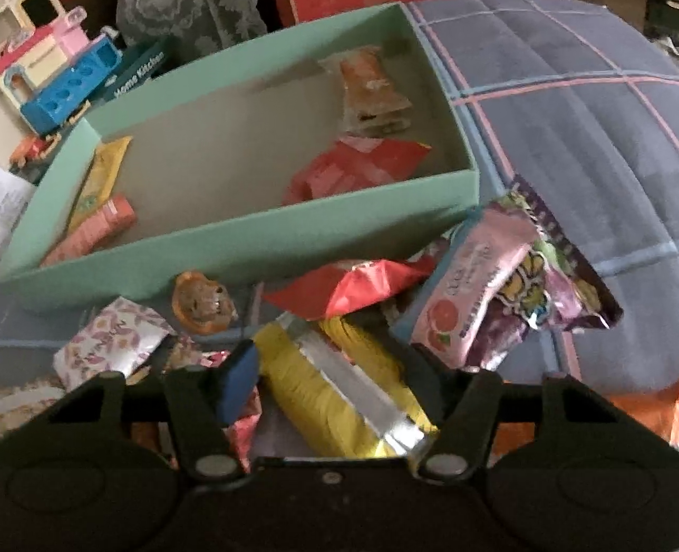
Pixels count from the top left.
(1) Please tell me the depth of the spot at pixel column 216, row 212 as seen from the camera.
(A) 131.8 centimeters
(B) 78.6 centimeters
(C) 27.9 centimeters
(D) 46.8 centimeters
Solution: C
(2) How far off is the spot at pixel column 370, row 268 from whoever took this picture?
(A) 7.9 centimeters
(B) 3.7 centimeters
(C) 17.0 centimeters
Solution: C
(3) What is the distance between the spot at pixel column 448, row 310 and the spot at pixel column 195, row 163, measured point to point?
(A) 26.4 centimeters
(B) 9.2 centimeters
(C) 15.6 centimeters
(D) 5.4 centimeters
Solution: A
(4) Can you tell how far the spot at pixel column 195, row 163 is from the camera?
(A) 32.2 centimeters
(B) 56.9 centimeters
Solution: A
(5) which one closer to camera, the spot at pixel column 169, row 403 or the spot at pixel column 20, row 245?
(A) the spot at pixel column 20, row 245
(B) the spot at pixel column 169, row 403
Solution: B
(6) distance from camera to the spot at pixel column 448, row 310?
(A) 27.9 centimeters
(B) 15.7 centimeters
Solution: B
